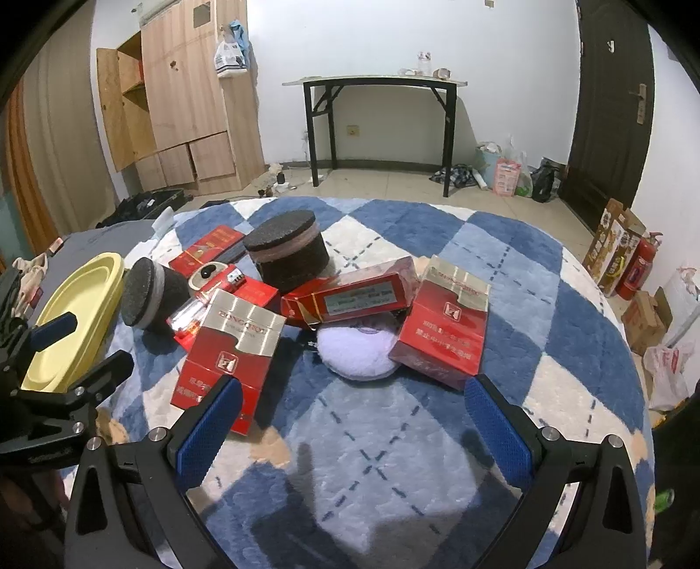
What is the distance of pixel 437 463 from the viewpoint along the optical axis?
15.2cm

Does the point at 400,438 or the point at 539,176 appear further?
the point at 539,176

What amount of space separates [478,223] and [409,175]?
1.624m

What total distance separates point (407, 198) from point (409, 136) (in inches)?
24.31

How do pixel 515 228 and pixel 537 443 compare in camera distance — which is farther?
pixel 515 228

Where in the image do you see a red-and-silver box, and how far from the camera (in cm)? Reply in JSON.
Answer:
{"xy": [232, 346], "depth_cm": 17.6}

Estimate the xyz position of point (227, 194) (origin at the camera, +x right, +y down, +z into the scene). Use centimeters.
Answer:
(-89.5, -72.2, 173.3)

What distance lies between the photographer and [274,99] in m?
1.639

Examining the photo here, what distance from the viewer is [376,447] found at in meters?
0.166

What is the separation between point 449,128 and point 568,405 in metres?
1.558

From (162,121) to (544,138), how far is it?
115.51 inches

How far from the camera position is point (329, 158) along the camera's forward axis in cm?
193.3

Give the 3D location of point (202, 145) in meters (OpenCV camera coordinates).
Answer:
(-1.076, -1.081, 1.537)

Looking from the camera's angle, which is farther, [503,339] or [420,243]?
[420,243]

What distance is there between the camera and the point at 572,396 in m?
0.169

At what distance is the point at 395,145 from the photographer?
179.1cm

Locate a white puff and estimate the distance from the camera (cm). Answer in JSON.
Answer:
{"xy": [357, 350], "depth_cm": 19.4}

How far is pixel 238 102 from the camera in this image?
4.727 feet

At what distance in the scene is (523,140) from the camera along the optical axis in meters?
1.482
